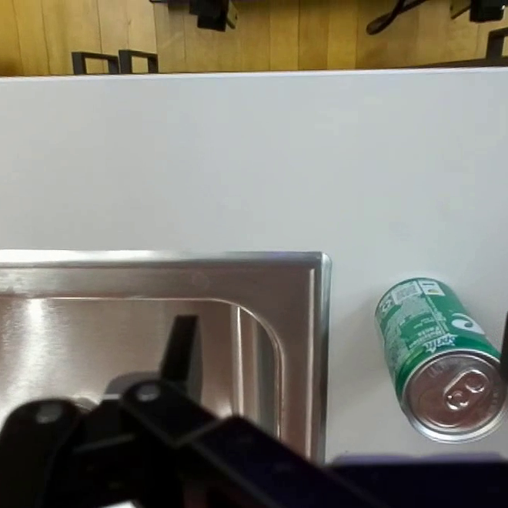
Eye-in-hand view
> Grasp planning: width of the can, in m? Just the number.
0.052
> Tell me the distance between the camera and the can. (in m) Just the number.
0.276
